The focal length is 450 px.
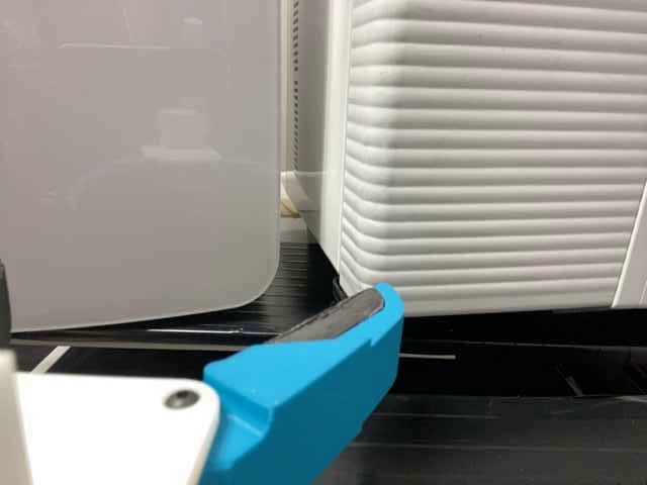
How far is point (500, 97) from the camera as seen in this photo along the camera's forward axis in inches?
6.78

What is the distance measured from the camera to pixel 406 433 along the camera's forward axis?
23.6 centimetres

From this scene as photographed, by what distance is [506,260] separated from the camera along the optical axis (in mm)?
195

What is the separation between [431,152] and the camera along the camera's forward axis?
0.18 meters

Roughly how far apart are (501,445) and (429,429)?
0.04m

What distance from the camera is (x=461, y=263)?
0.640 feet

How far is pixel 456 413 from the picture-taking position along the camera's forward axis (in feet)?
0.81

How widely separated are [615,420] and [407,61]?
0.22 m

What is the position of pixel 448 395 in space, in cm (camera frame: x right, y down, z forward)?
(7.1, 8.7, 25.9)

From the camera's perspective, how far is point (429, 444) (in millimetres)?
232

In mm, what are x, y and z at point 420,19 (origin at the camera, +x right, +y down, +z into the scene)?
(35, -80, 165)

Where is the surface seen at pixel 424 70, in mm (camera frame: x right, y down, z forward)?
(37, -63, 168)

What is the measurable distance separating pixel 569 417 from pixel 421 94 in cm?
19.6

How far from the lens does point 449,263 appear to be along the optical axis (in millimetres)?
195

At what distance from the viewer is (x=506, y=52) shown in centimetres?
16.7

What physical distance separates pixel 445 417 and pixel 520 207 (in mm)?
123

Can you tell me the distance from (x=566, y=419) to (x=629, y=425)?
0.03 m
